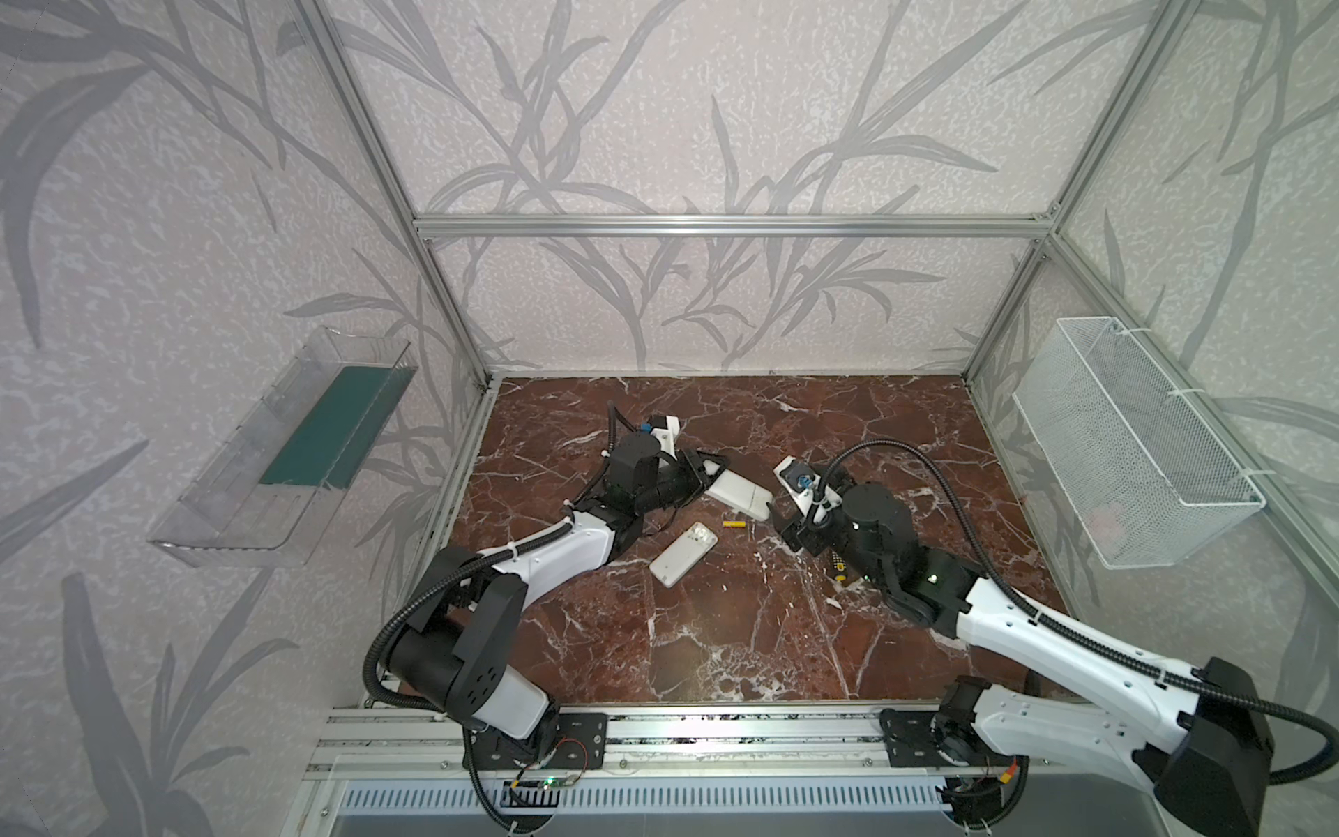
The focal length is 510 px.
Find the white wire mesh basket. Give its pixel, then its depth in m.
(1151, 480), 0.638 m
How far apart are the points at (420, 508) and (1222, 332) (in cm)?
134.6
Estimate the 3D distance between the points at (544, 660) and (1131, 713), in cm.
75.7
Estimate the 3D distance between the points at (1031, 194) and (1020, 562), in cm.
68.0
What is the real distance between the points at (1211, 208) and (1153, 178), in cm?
12.4
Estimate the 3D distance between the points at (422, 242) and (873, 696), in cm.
112.7
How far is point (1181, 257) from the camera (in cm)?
74.4
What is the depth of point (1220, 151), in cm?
68.5
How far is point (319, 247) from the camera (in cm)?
77.0
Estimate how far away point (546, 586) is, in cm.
54.8
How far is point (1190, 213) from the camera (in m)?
0.73
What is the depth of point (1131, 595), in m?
0.83
